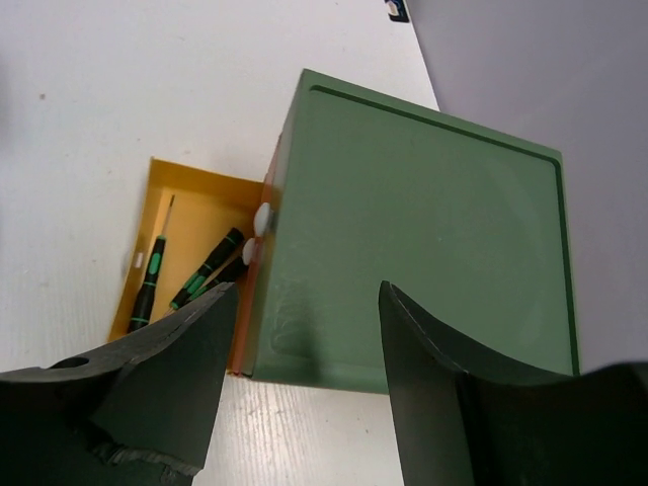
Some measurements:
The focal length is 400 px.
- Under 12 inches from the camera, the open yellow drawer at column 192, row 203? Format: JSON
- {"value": false}
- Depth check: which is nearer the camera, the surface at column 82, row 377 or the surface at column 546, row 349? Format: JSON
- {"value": "surface at column 82, row 377"}
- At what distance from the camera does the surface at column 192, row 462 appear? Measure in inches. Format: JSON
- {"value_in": 4.0}
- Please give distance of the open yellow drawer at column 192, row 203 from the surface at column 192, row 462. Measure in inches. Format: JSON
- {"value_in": 13.9}
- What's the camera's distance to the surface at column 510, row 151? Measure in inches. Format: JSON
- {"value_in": 11.2}
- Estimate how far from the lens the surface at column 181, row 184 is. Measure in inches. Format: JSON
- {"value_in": 16.0}
